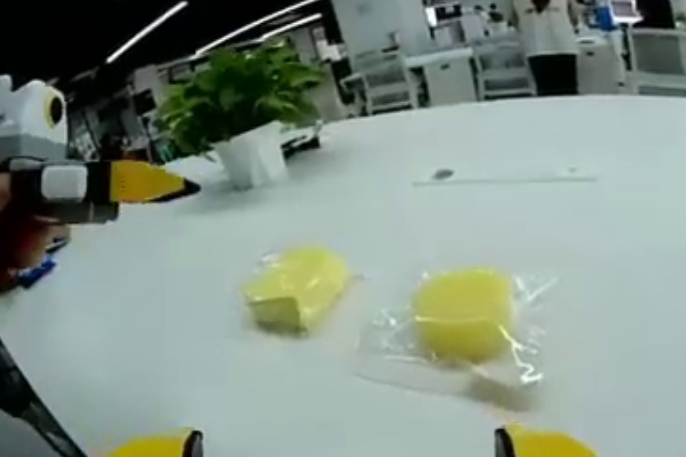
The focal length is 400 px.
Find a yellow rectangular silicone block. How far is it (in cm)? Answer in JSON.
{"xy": [294, 294], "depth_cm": 36.7}
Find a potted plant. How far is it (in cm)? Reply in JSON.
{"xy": [230, 108], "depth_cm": 73.1}
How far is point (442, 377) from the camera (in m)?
0.28
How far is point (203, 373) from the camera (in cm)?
36.3
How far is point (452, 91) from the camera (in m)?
2.96
